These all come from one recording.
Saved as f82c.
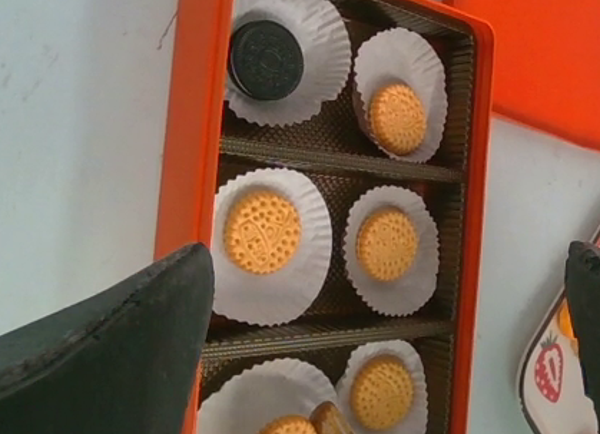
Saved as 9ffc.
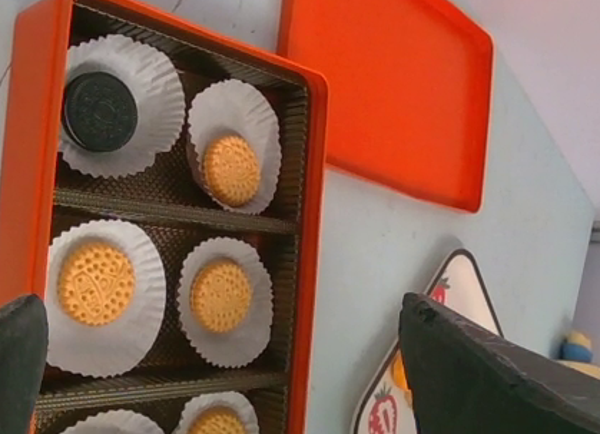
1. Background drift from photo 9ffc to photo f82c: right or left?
right
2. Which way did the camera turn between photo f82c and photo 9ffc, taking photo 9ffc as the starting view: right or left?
left
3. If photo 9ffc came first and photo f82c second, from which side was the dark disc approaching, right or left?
left
